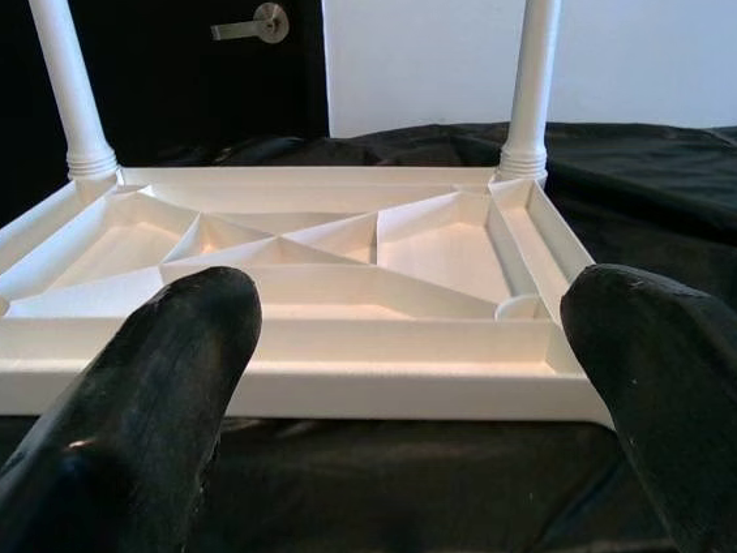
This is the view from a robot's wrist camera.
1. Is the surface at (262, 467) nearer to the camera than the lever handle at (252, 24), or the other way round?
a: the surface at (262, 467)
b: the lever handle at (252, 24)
a
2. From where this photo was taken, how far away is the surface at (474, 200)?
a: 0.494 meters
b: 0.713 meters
a
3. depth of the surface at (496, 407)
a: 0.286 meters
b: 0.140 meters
a
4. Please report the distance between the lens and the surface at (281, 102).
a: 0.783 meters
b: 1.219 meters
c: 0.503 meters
a
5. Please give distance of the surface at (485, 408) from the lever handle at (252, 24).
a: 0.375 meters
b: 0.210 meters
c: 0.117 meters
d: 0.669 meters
d
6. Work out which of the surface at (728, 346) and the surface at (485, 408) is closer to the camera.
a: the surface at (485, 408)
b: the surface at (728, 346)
b
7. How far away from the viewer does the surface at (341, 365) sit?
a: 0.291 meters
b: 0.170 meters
a
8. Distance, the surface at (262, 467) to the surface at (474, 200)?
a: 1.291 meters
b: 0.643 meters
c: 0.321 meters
c
